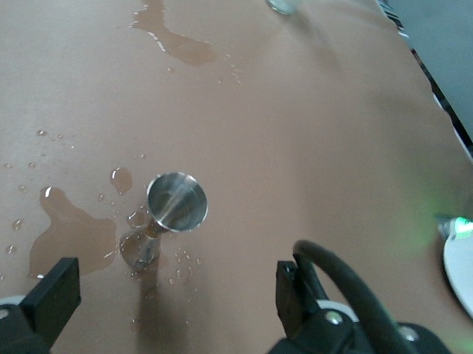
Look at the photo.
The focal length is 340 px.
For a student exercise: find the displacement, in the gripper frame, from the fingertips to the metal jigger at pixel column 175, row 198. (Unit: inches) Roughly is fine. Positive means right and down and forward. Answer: (0, -1, 4)
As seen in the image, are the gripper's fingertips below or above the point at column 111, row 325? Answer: above
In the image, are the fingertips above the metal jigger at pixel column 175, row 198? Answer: no
